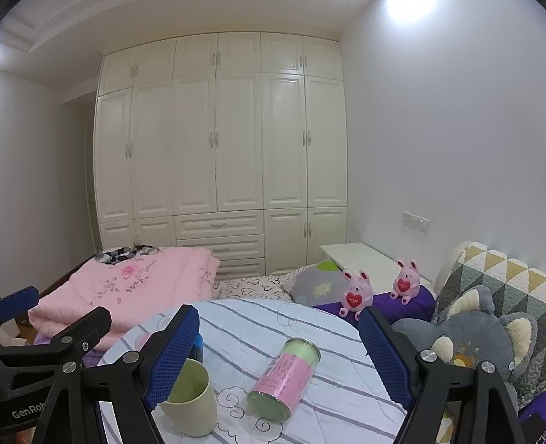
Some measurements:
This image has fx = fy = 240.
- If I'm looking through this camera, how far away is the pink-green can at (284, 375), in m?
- It's about 0.277 m away.
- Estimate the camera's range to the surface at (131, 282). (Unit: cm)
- About 105.7 cm from the camera.
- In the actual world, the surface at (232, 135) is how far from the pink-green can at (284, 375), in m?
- That's roughly 1.971 m.
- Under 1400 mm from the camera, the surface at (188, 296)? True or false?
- True
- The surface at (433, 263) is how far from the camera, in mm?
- About 1100 mm from the camera.
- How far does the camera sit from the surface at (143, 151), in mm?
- It's about 1843 mm away.
